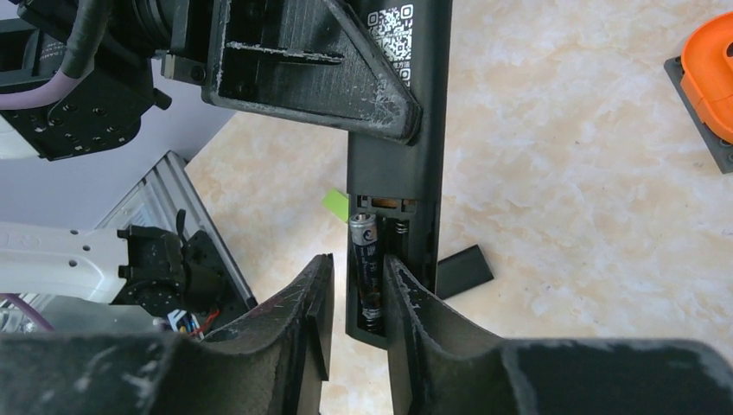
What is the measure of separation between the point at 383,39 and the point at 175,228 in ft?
1.684

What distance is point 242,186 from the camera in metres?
0.574

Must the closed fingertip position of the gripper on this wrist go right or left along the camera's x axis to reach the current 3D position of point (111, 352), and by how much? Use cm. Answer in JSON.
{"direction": "left", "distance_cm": 1.9}

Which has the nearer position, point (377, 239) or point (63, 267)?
point (377, 239)

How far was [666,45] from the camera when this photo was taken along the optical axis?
1.263 ft

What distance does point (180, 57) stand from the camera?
0.142m

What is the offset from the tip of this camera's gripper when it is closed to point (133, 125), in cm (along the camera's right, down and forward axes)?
(-14.3, -7.3, 8.4)

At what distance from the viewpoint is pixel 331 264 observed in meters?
0.138

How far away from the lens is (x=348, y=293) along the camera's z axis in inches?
5.99

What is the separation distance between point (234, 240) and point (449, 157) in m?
0.324

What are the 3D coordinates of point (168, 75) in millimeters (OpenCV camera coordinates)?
(-78, -52, 145)

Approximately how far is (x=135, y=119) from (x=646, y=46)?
0.485m

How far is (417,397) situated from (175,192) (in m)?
0.664

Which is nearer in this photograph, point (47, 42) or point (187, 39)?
point (187, 39)

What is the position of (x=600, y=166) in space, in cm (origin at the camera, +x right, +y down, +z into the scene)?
(23.4, -4.4, 37.1)

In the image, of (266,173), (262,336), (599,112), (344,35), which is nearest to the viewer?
(262,336)

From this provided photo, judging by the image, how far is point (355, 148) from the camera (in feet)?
0.468

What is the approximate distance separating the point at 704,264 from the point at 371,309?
0.326 meters

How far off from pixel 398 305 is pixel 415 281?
1.7 cm

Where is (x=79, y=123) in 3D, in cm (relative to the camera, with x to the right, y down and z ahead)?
(-16.8, -5.1, 21.7)

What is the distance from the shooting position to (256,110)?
0.145 metres

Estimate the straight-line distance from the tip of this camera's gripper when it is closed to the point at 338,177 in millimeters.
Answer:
361

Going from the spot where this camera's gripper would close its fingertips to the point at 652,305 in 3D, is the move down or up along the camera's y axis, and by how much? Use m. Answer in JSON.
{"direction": "down", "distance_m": 0.061}

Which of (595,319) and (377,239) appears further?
(595,319)

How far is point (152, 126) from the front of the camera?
2.111 feet

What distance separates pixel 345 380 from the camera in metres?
0.404

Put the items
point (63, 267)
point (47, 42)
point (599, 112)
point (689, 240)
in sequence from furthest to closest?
point (599, 112), point (63, 267), point (689, 240), point (47, 42)
